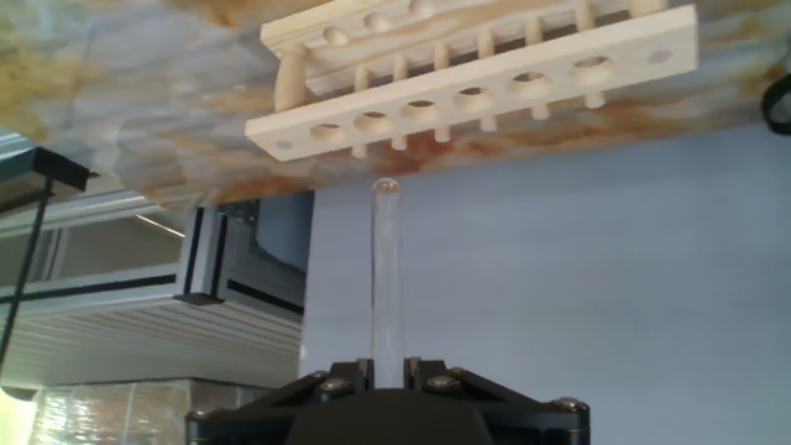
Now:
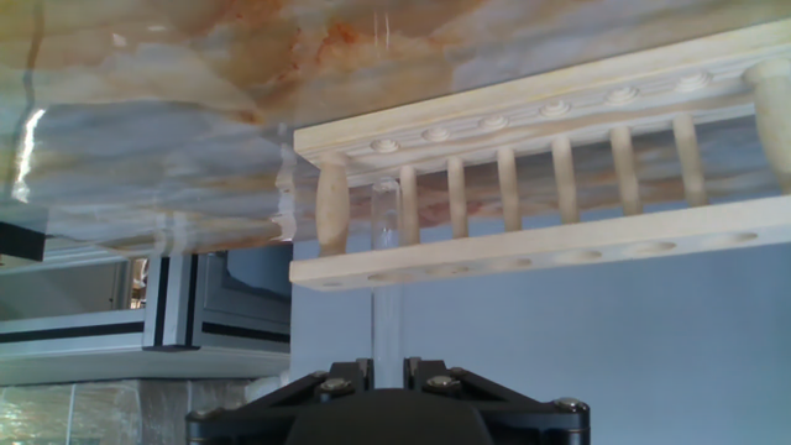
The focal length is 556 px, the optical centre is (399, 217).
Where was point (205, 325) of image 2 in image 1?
[232, 283]
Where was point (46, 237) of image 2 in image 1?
[91, 174]
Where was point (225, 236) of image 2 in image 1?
[238, 177]
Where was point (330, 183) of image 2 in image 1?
[288, 64]
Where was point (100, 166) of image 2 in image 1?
[120, 80]
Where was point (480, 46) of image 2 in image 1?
out of view
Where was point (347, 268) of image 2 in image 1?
[289, 123]
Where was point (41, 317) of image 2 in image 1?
[93, 273]
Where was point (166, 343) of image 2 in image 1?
[193, 291]
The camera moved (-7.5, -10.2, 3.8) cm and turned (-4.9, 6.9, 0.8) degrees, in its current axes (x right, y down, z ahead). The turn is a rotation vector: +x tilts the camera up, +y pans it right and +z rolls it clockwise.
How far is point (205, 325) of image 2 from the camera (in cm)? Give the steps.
Match in image 1: (232, 283)
Lens distortion: small
Corrected for the turn = (232, 283) rotated by (4.9, -6.9, -0.8) degrees = (158, 240)
Disparity in y = 240 - 325 = -85 px
Pixels from centre = 240 - 217 = 23 px
Depth = (focal length × move down - pixels from centre × move ahead) / disparity = (556 × (-10.2) - 23 × 3.8) / (-85) = (-5671.2 - 87.4) / (-85) = -5758.6 / (-85) = 67.7 cm
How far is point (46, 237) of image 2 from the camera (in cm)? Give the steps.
Match in image 1: (91, 174)
Lens distortion: small
Corrected for the turn = (91, 174) rotated by (4.9, -6.9, -0.8) degrees = (-8, 125)
Disparity in y = 125 - 237 = -112 px
Pixels from centre = 125 - 217 = -92 px
Depth = (focal length × move down - pixels from centre × move ahead) / disparity = (556 × (-10.2) - (-92) × 3.8) / (-112) = (-5671.2 - (-349.6)) / (-112) = -5321.6 / (-112) = 47.5 cm
